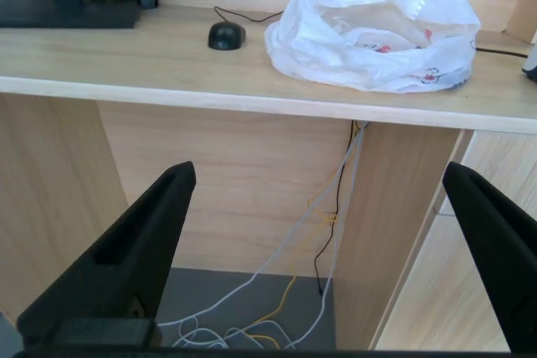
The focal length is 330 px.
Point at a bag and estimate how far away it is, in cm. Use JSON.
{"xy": [372, 40], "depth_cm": 57.3}
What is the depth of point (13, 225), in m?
0.707
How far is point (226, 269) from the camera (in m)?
1.349
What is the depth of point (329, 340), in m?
1.167
